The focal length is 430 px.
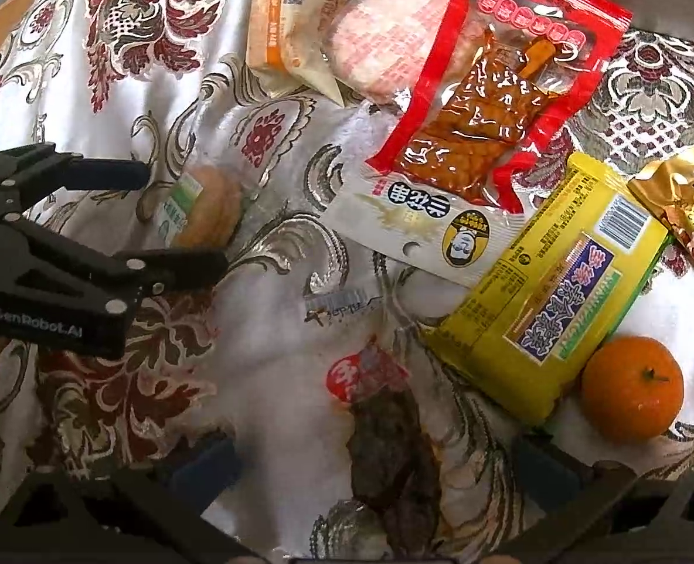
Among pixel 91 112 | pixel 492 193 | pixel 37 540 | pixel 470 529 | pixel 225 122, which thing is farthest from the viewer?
pixel 91 112

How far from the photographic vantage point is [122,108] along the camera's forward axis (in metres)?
0.26

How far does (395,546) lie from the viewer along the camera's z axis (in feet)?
0.37

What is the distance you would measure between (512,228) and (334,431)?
0.11m

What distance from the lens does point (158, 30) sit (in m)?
0.27

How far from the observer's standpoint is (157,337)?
0.20 m

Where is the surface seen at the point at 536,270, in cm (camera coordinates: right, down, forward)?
(6.8, -0.5, 14.8)

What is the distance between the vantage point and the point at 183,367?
0.18 m

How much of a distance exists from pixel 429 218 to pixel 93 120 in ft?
0.89

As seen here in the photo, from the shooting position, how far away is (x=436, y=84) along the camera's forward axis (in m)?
0.18

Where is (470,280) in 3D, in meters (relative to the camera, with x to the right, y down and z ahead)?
(0.048, -0.001, 0.166)

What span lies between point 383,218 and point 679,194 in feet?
0.42

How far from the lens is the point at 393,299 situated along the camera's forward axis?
17.6 centimetres

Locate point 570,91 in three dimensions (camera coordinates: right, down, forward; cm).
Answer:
(9.7, -8.8, 16.3)

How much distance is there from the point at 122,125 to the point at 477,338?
0.26m

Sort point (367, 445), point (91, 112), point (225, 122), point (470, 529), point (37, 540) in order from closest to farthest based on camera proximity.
point (37, 540)
point (470, 529)
point (367, 445)
point (225, 122)
point (91, 112)

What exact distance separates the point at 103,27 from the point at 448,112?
0.28m

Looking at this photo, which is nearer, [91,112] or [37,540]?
[37,540]

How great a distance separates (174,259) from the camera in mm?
166

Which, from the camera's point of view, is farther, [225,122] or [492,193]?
[225,122]

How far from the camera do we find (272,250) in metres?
0.21

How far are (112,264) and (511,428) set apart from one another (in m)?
0.15

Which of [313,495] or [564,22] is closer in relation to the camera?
[313,495]
